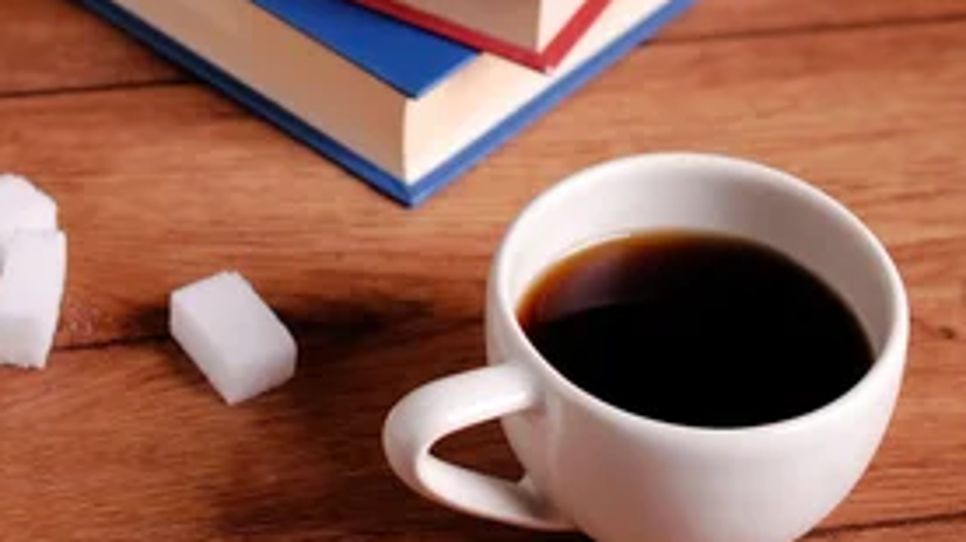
For the white coffee cup seen at (631,449) and the blue hardcover book seen at (414,71), whose distance to the camera is larger?
1) the blue hardcover book
2) the white coffee cup
Answer:
1
How far off is point (355,361) from whoever took this picture?
1) 66.2 centimeters
2) 93.5 centimeters
Answer:
2
How far into the scene is point (946,375), counting from the camera?
1) 65.8 centimeters
2) 132.2 centimeters
3) 93.3 centimeters
Answer:
3
